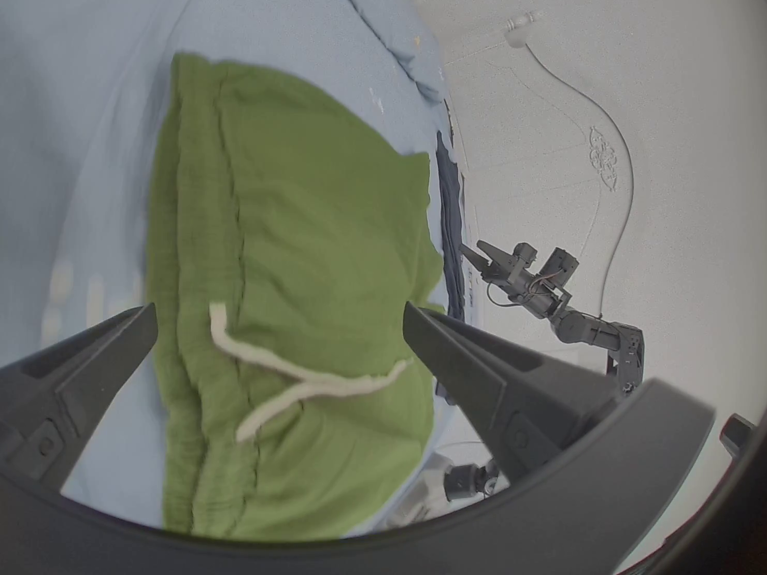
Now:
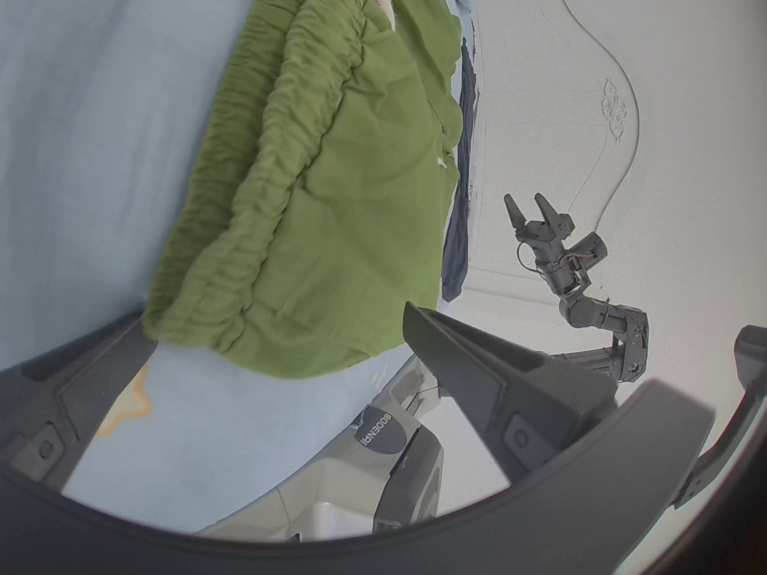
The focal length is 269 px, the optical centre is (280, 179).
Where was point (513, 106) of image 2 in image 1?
[500, 182]
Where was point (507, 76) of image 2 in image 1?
[488, 152]
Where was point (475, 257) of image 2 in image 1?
hidden
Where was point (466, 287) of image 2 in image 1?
hidden
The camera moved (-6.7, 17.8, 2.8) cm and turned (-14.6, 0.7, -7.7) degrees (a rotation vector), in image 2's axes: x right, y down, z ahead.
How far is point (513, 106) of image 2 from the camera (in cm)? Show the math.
In image 1: (500, 182)
Lens distortion: too large to triangulate
Depth ≈ 78.2 cm
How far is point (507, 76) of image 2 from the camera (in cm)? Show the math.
In image 1: (488, 152)
Lens distortion: too large to triangulate
Depth ≈ 80.7 cm
